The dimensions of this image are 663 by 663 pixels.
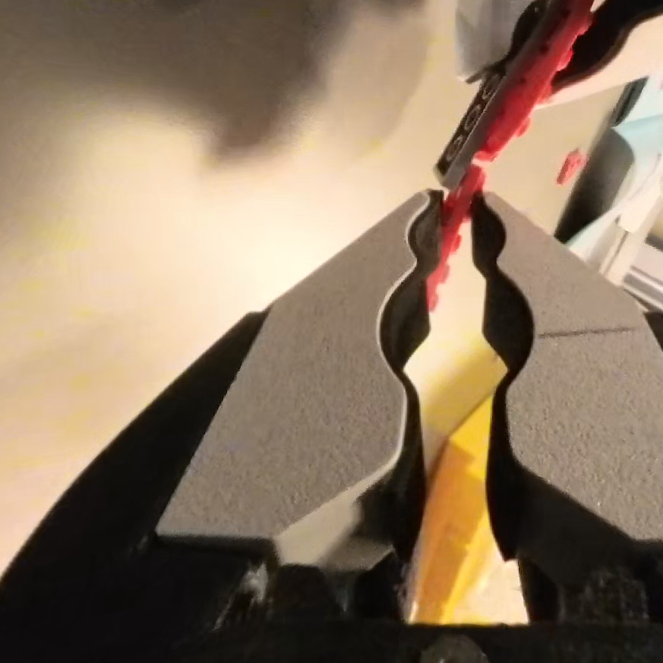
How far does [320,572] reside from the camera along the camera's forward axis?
0.216ft

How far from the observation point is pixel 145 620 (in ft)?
0.219

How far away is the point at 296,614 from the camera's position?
63 mm

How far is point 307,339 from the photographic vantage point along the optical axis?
0.311ft

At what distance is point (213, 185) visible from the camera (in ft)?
0.410

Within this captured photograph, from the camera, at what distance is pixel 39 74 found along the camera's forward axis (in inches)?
3.52

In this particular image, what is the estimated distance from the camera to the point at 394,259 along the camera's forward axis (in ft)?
0.350

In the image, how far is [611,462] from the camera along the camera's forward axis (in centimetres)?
6.9
